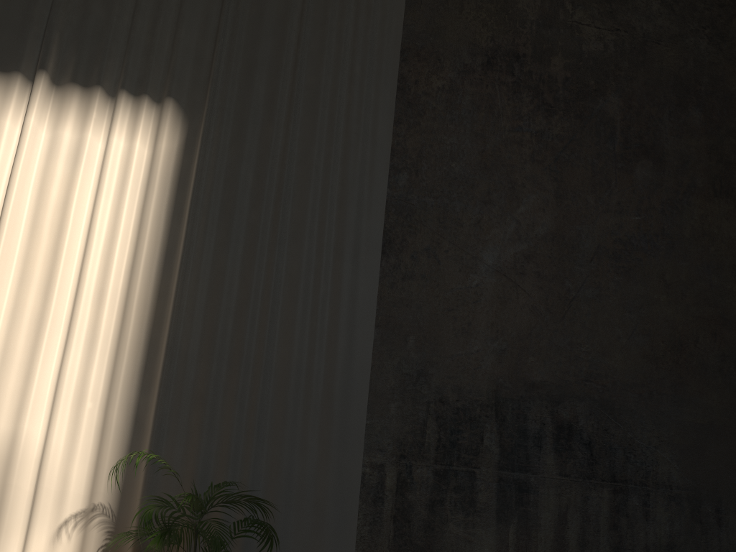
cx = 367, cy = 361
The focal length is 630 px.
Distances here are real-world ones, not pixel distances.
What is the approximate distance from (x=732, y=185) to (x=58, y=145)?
622cm

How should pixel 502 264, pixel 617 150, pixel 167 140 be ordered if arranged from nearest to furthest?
pixel 167 140 < pixel 502 264 < pixel 617 150

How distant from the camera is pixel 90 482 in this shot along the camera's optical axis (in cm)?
464

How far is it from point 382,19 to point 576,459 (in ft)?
14.3

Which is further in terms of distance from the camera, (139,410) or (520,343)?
(520,343)

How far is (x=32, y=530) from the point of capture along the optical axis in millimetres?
4463

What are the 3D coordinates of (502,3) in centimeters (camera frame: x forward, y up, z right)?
(631, 358, 134)

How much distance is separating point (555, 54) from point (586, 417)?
11.9 ft

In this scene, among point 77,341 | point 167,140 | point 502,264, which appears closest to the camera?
point 77,341

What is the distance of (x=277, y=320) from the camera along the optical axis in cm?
511

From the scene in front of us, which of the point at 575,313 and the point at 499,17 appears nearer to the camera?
the point at 575,313

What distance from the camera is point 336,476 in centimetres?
491

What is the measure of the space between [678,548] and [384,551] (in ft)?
8.29

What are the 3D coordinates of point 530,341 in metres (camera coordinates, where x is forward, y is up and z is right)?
(5.57, 0.17, 1.43)

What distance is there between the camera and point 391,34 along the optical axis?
5864 mm

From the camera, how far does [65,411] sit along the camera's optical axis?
4692 mm

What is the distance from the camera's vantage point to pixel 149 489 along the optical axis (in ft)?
15.2

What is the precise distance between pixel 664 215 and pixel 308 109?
3499 millimetres

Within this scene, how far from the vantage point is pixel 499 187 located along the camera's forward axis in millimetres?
5855

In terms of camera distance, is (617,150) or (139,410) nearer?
(139,410)

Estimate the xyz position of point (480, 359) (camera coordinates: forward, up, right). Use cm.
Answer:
(546, 1, 97)

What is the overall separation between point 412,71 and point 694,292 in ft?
11.1

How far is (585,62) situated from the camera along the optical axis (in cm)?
631
